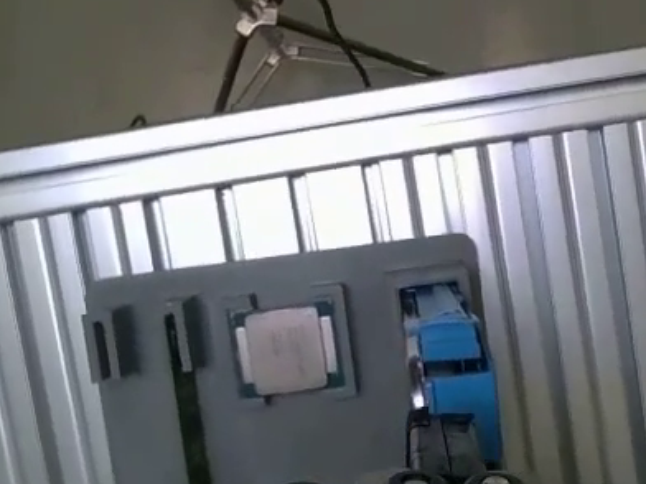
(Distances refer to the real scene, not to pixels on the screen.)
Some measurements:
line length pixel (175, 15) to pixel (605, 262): 40 in
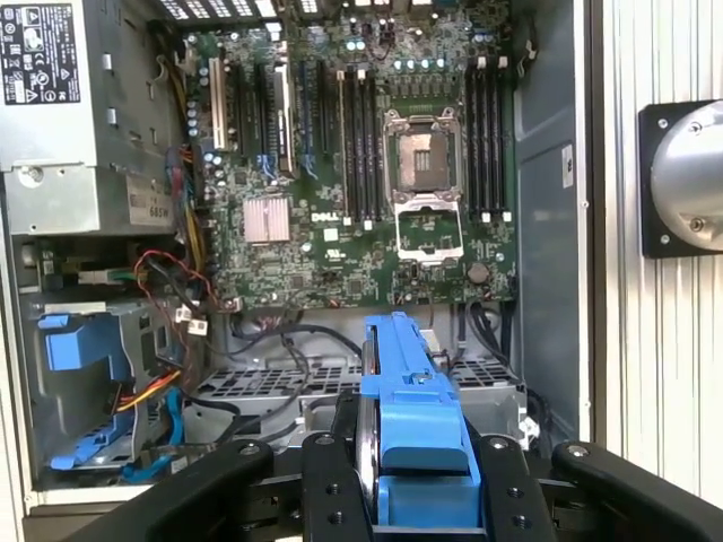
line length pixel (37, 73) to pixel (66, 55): 1 in
